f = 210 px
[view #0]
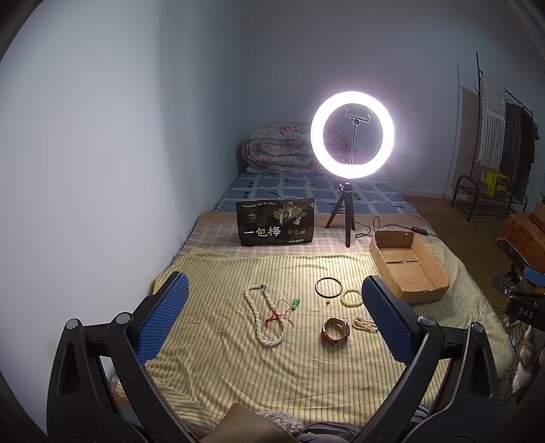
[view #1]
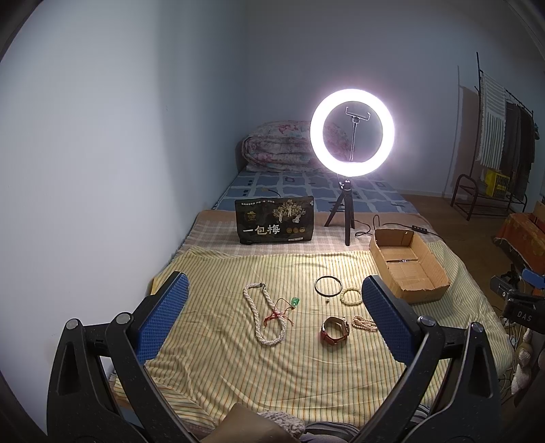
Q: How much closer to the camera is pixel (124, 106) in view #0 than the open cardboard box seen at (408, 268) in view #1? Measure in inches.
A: 6.8 in
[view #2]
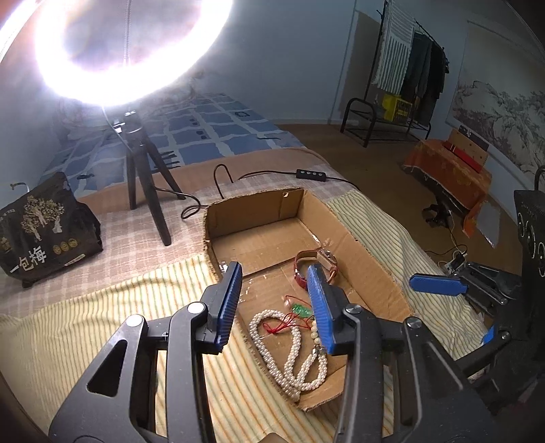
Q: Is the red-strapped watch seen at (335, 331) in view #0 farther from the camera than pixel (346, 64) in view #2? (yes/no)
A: No
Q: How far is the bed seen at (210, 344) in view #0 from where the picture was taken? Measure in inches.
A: 14.0 in
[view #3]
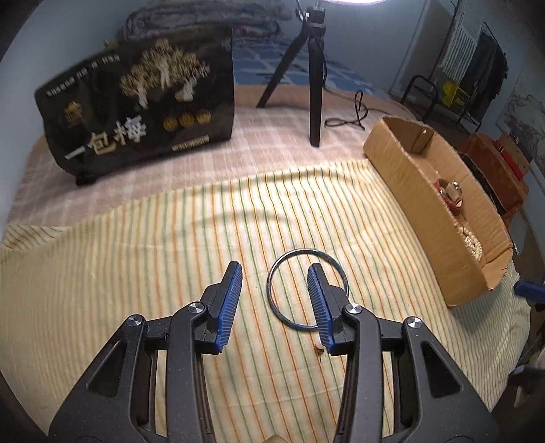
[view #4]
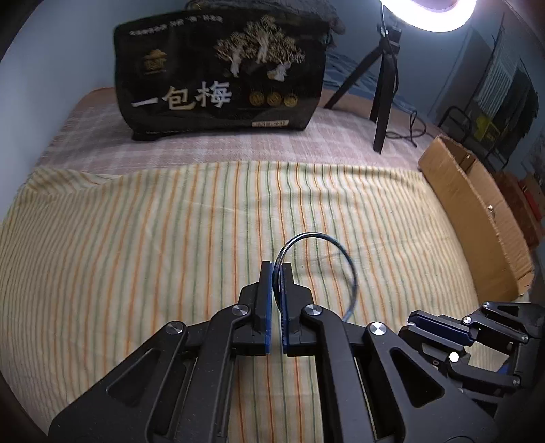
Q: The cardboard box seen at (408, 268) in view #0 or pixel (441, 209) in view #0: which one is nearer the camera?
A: The cardboard box seen at (408, 268) in view #0
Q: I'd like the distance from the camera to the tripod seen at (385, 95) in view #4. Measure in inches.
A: 9.4 in
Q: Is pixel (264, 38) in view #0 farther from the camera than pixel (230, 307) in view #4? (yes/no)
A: Yes
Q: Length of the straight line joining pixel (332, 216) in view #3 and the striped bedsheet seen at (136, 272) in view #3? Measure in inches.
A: 7.6 in
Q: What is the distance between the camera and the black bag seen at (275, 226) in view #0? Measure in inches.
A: 25.4 in
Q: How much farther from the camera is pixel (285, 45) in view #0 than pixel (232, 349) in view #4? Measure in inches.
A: 50.2 in
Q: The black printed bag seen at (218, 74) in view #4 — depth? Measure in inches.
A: 7.1 in
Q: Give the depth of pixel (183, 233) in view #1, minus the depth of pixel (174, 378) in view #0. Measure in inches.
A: 15.8 in
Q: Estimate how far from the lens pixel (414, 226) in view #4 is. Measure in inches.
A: 7.7 in
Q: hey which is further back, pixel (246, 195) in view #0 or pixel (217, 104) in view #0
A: Pixel (246, 195) in view #0
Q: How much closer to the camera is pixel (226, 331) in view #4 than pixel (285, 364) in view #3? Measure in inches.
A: 2.4 in
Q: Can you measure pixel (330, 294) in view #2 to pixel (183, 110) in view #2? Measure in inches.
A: 41.5 in
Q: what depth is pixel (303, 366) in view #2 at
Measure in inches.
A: 7.1 in
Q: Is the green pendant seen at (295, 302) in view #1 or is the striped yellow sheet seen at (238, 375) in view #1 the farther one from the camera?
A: The green pendant
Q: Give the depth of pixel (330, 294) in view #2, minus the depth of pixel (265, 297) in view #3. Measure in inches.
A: -2.6 in
